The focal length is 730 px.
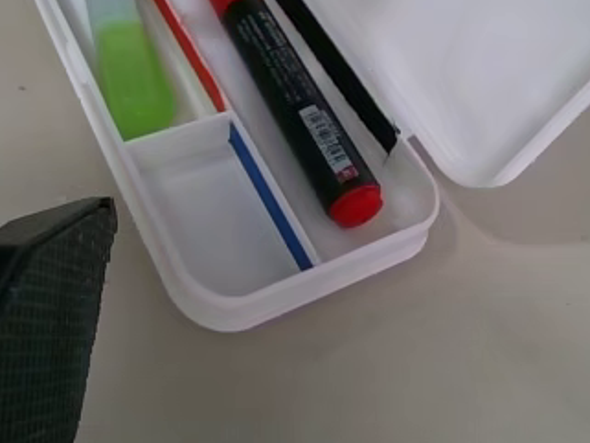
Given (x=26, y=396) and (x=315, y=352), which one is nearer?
(x=26, y=396)

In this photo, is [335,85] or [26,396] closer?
[26,396]

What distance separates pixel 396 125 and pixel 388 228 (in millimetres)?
35

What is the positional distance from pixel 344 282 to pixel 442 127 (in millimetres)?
67

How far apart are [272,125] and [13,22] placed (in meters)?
0.107

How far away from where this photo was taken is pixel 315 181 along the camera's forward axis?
0.226 m

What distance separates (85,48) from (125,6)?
25 mm

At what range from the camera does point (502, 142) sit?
230 millimetres

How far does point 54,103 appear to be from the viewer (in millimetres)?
252

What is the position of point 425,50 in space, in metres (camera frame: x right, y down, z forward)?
(0.046, -0.060, 0.249)

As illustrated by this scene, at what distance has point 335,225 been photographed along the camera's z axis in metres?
0.235

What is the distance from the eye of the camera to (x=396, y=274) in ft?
0.780

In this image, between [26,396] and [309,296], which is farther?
[309,296]

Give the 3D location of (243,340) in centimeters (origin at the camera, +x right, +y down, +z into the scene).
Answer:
(-1.5, 3.4, 21.7)

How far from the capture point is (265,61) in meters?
0.241

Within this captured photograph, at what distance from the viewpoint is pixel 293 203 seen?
240 mm

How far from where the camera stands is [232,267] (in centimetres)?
22.5

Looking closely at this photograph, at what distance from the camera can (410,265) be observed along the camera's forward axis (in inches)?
9.46

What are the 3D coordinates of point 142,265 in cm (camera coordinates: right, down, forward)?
(-4.7, 1.3, 22.6)

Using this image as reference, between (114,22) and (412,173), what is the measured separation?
11.1cm

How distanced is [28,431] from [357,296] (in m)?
0.165
